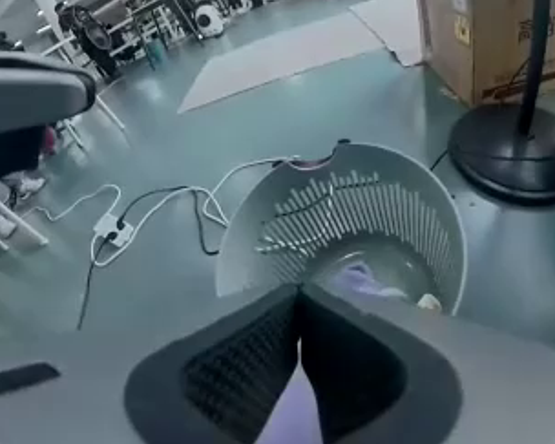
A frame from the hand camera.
Which one's further back, point (132, 232) or point (132, 196)? Reply in plain English.
Ranking point (132, 232) and point (132, 196) by depth, the farther comes out as point (132, 196).

please estimate depth for point (488, 265)
Reply in plain English.
Looking through the camera, point (488, 265) is about 0.512 m away.

In three-dimensional space, how far apart are point (205, 81) and point (429, 0)? Reply in plain English.
Going straight from point (205, 81) to point (429, 0) covers 1.568 m.

I need to know which of point (205, 81) and point (263, 112) is farther from the camera. Reply in plain English.
Ranking point (205, 81) and point (263, 112) by depth, the farther comes out as point (205, 81).

the depth at point (429, 0)? Reply in plain English.
The depth at point (429, 0) is 0.689 m.

